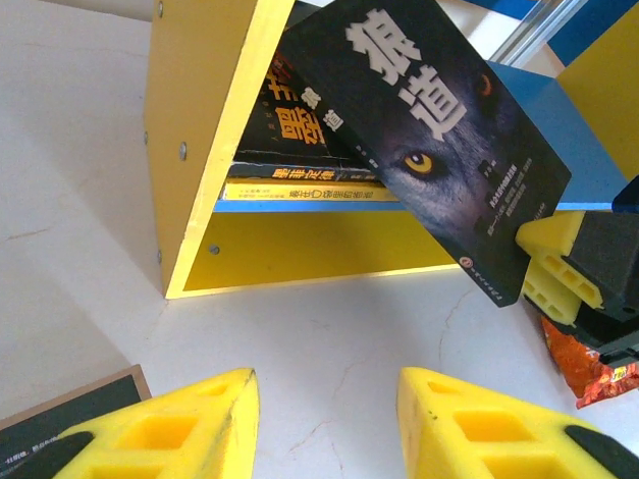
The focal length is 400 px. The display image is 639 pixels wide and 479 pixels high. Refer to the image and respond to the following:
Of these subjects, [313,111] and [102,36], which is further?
[102,36]

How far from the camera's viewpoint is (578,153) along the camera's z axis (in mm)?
444

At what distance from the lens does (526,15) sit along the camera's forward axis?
0.64 m

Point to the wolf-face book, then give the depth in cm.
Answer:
(433, 139), 25.1 cm

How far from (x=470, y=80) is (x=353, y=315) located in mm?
227

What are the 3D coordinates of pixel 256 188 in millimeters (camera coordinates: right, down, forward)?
(-34, -28, 215)

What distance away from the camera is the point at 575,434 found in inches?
2.41

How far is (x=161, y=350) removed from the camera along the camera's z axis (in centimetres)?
30.2

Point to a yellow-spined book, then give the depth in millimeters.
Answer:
(300, 193), 231 millimeters

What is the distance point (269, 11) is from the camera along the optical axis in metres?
0.13

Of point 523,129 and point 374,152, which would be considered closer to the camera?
point 374,152

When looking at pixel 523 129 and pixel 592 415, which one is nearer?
pixel 523 129

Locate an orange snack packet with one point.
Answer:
(592, 362)

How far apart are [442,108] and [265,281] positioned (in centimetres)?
20.1

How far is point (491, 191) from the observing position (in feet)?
0.86

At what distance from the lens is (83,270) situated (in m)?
0.31

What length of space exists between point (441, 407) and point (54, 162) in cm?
37.6

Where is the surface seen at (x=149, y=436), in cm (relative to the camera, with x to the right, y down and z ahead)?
(-3.1, 3.5, 7.1)

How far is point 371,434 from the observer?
336mm

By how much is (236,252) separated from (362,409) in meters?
0.17
